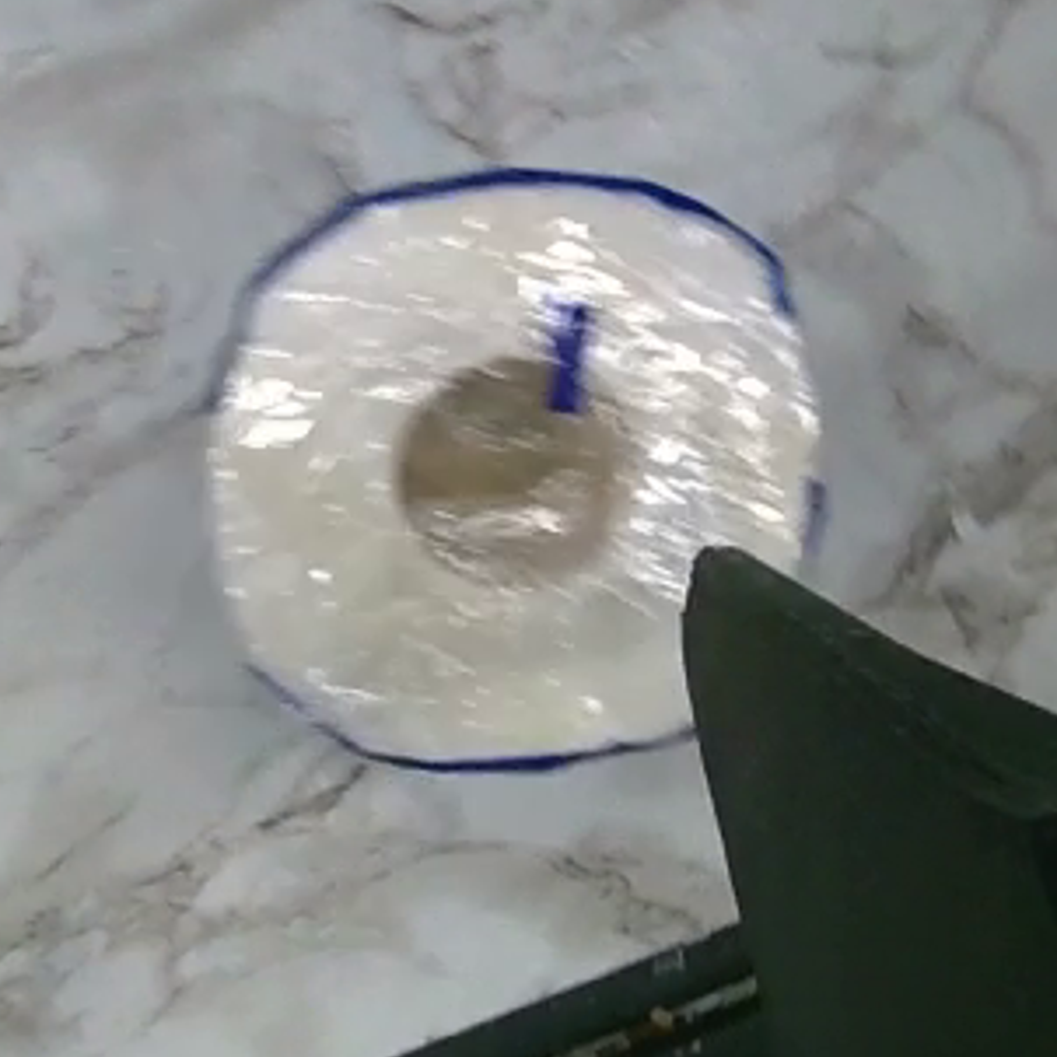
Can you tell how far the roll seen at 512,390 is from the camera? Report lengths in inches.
About 9.0 in.
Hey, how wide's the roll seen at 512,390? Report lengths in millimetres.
About 102 mm.
